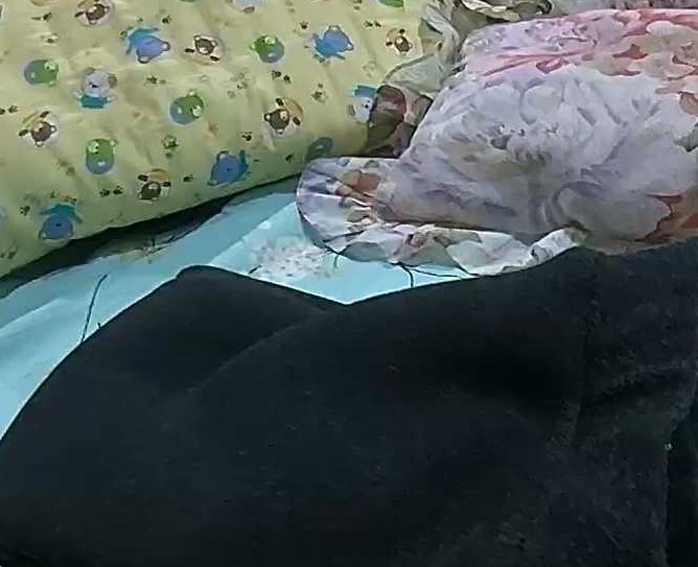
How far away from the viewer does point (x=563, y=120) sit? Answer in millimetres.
Roughly 392 mm from the viewpoint.
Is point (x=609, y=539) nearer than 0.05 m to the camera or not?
no
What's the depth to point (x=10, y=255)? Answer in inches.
Maybe 17.2 in.
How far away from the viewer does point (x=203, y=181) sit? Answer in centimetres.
49.1 cm from the camera.
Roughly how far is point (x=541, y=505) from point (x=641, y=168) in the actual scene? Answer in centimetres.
28.5 cm
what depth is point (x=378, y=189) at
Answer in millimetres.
Depth: 482 mm.
